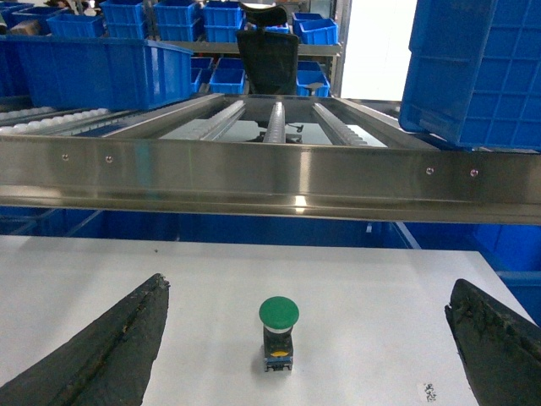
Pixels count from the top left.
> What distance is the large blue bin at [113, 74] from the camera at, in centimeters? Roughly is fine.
Depth: 88 centimeters.
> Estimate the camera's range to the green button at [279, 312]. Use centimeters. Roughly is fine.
About 32 centimeters from the camera.
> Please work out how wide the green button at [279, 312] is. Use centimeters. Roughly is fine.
Something like 4 centimeters.
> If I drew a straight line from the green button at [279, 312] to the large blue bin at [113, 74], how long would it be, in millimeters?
Looks like 838 millimeters.
